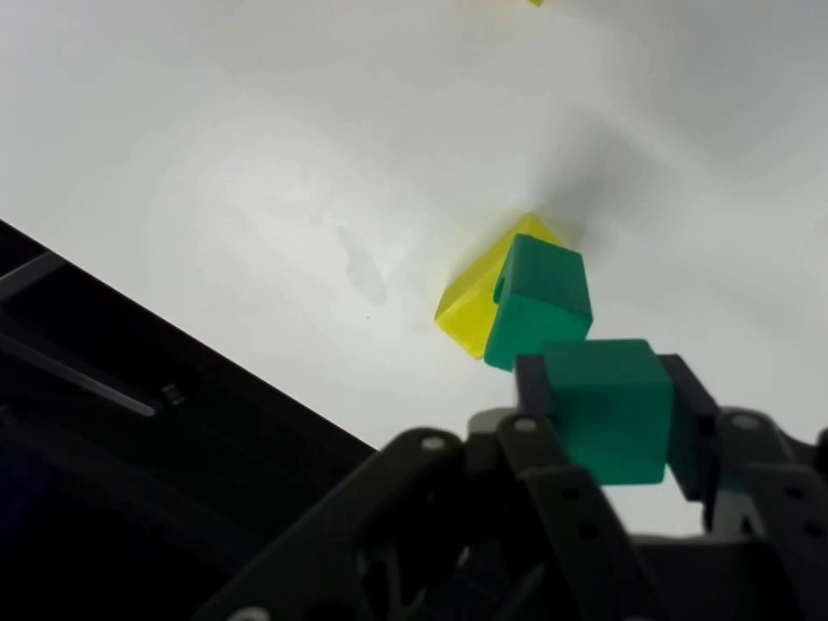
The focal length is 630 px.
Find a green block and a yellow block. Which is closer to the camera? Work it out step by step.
Green block: at (610, 382), depth ≈ 14.9 cm
Yellow block: at (468, 309), depth ≈ 27.4 cm
Comparison: 14.9 < 27.4
Closer to the camera: green block
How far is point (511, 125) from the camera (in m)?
0.268
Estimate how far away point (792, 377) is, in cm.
31.2
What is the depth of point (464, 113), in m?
0.267
